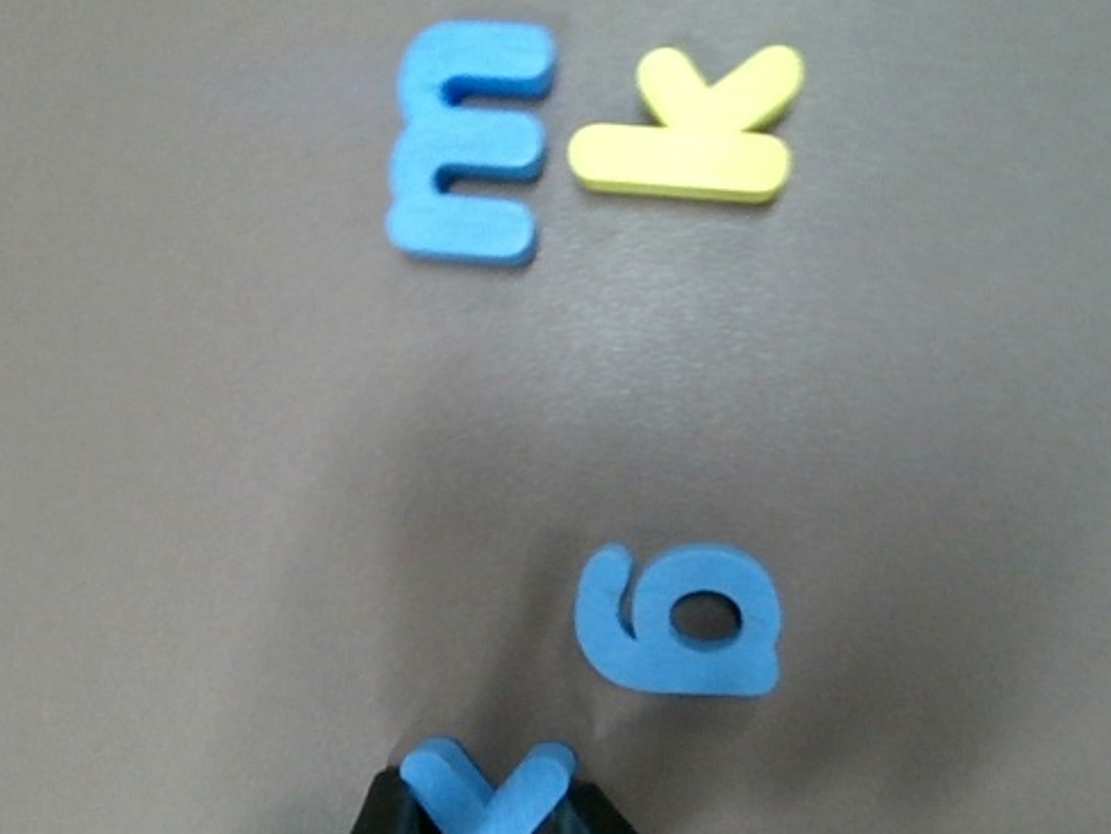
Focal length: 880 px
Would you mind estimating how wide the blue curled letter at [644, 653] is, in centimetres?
2.3 cm.
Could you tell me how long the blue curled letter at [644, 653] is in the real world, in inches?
1.3 in.
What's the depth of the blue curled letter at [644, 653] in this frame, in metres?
0.141 m.
